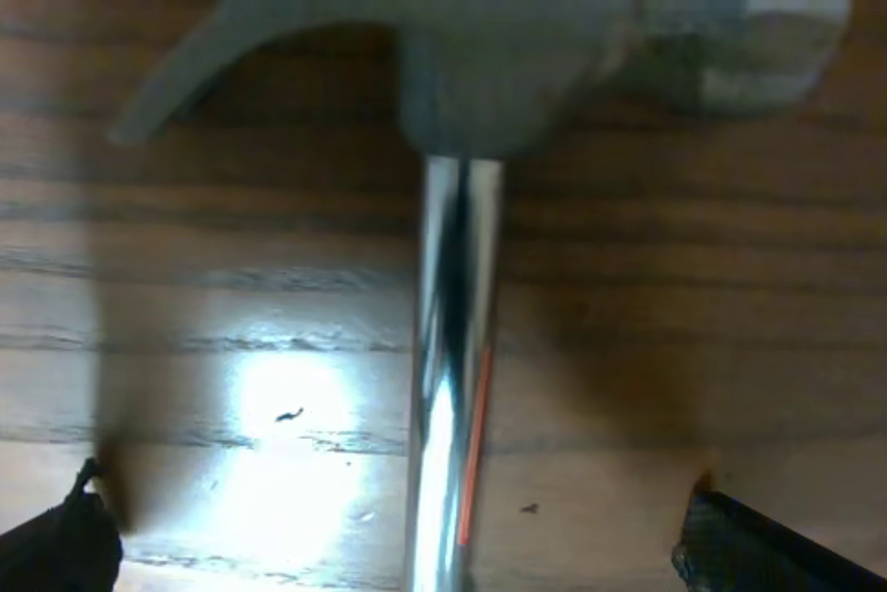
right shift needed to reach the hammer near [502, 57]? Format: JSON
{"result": true}
